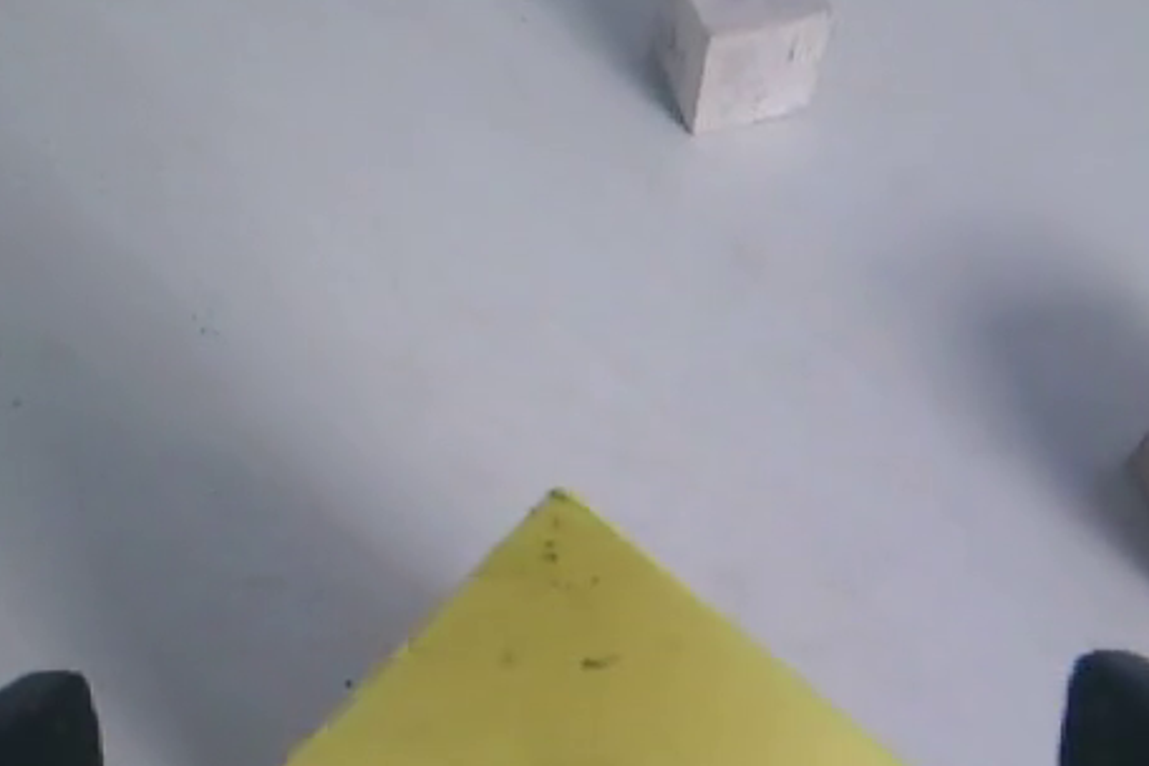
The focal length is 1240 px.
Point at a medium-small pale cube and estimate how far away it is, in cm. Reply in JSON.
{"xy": [747, 26], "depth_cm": 35.6}
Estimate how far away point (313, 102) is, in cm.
38.6
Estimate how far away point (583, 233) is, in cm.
36.5
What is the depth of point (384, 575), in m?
0.309
